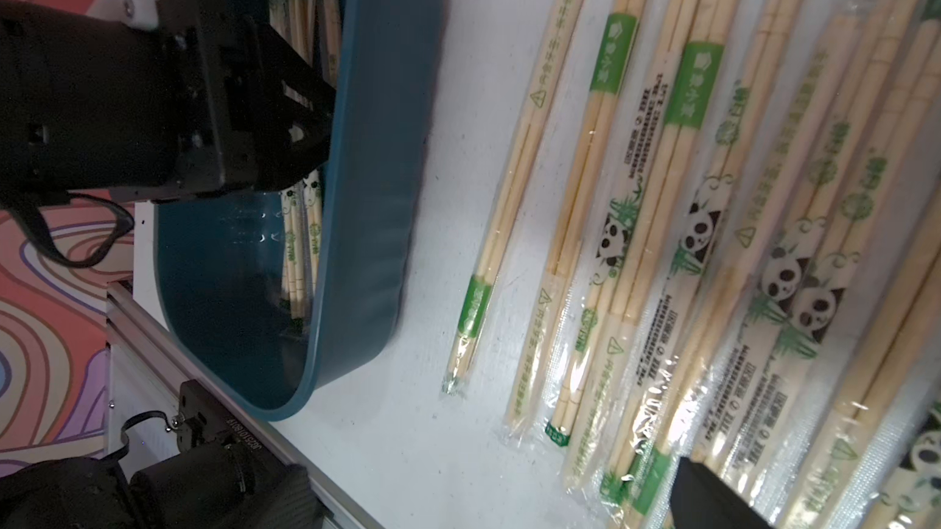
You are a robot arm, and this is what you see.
the teal storage box @ [218, 240] approach-axis distance ahead of gripper (centimetres): 19
the teal storage box @ [218, 240] offset left or right of the jaws (centimetres; use signs: + is left): 20
